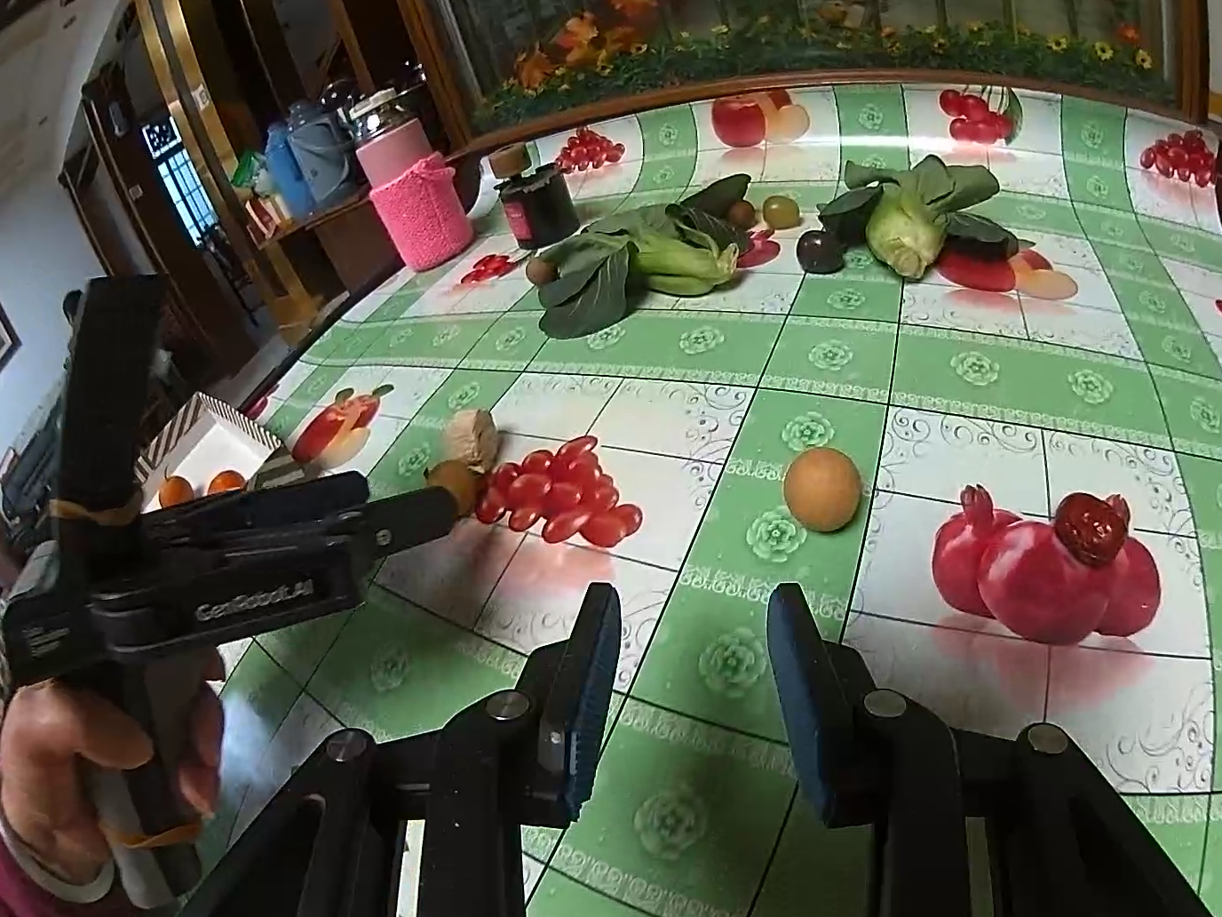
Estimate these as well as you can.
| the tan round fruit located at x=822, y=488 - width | 3 centimetres |
